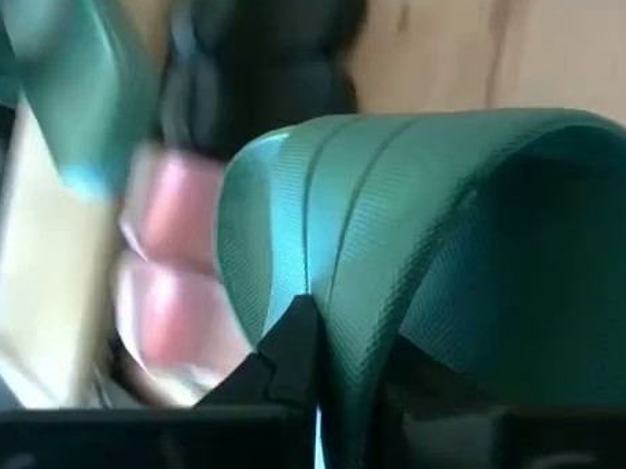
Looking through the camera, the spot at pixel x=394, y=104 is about 12 in away.
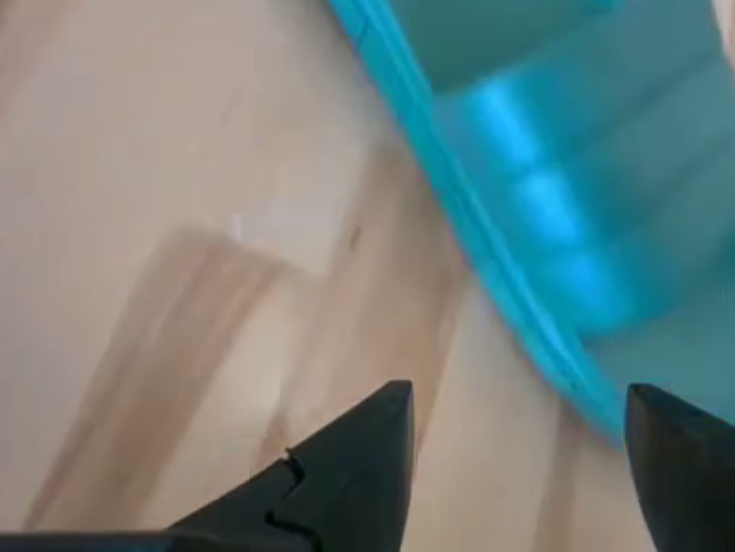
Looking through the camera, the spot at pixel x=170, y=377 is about 6 in away.
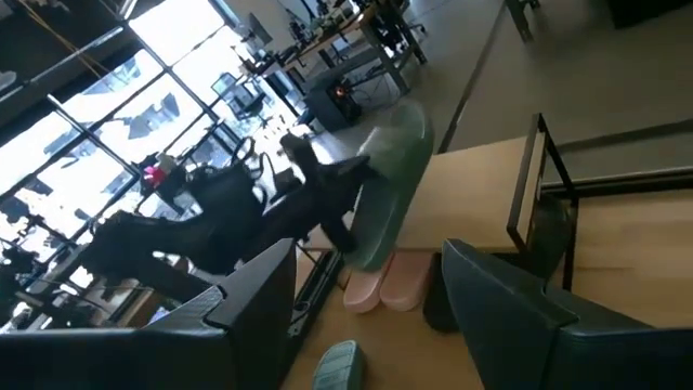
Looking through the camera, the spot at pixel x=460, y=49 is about 129 in away.
